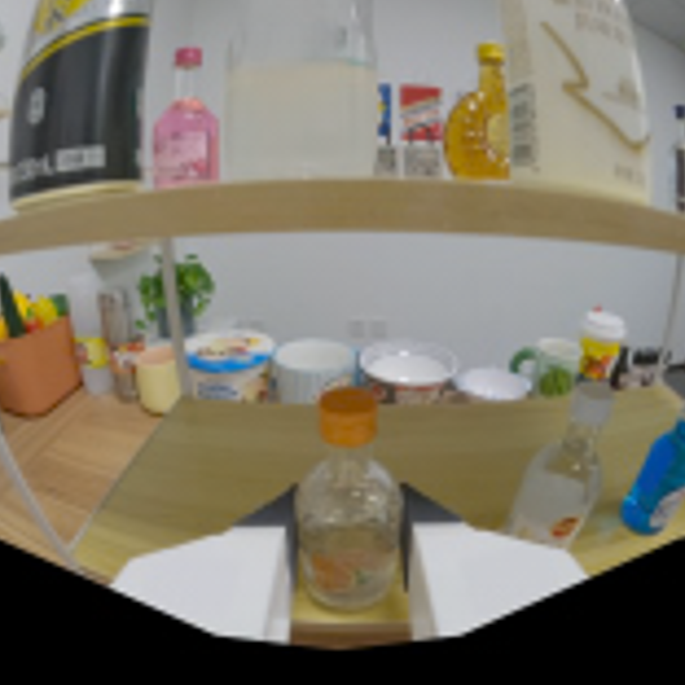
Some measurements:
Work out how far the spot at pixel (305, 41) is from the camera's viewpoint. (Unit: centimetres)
7.5 centimetres
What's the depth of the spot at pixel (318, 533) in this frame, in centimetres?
12.4 centimetres
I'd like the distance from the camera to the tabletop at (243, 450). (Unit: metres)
0.255 metres
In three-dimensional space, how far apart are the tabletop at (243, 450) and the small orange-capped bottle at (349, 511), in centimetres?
14.8 centimetres
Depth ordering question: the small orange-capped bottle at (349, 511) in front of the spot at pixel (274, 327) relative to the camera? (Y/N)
Y
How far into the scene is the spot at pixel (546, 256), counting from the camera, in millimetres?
1857 millimetres
